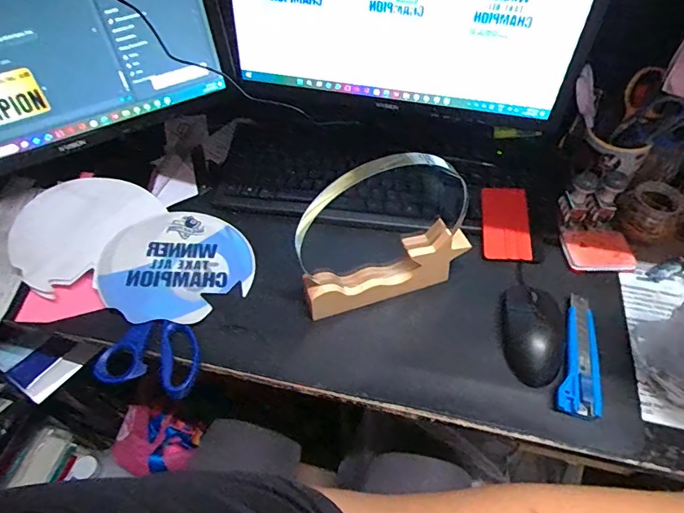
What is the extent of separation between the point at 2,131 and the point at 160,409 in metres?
0.55

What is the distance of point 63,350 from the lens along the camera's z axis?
0.69m

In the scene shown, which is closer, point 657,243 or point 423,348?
point 423,348

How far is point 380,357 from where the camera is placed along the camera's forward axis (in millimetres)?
516

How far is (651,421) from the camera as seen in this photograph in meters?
0.46

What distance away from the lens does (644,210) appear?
575 millimetres

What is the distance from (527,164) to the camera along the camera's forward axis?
652 mm

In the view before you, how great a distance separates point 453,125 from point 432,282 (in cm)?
24.6

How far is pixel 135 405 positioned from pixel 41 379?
24.0cm

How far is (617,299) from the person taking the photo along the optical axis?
541 mm

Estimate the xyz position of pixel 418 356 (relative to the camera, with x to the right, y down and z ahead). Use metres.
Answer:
(0.083, 0.109, 0.508)

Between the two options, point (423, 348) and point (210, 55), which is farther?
point (210, 55)

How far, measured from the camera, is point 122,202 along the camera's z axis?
2.045 ft

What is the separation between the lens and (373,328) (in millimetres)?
534

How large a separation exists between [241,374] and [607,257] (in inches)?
17.97

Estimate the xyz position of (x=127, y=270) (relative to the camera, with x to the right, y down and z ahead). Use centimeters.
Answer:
(-25.9, 1.7, 55.9)

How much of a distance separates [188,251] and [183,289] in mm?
56

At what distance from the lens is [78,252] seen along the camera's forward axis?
57.6 centimetres

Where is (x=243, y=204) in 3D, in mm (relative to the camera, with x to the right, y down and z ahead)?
(-137, -72, 646)

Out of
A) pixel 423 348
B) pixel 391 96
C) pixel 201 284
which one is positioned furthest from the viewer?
pixel 391 96

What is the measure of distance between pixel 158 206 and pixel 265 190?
5.71 inches

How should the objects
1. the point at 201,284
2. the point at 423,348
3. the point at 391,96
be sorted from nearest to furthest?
the point at 423,348
the point at 201,284
the point at 391,96
